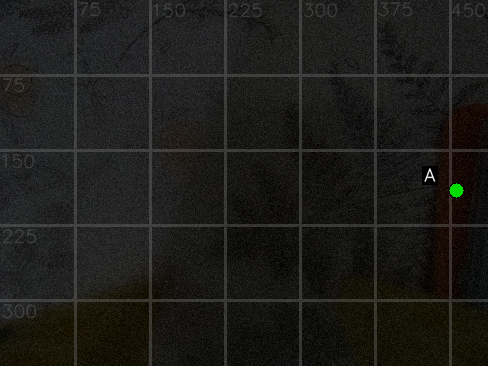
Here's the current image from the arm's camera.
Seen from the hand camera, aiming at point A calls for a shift up.
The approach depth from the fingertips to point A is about 0.7 cm.
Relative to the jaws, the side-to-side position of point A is 5.9 cm to the right.
